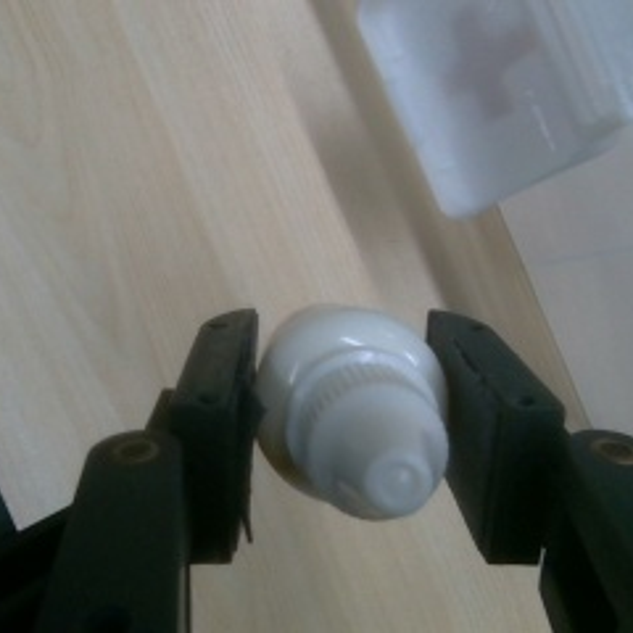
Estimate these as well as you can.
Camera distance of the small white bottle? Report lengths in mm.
about 78 mm
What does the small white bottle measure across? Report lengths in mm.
about 26 mm
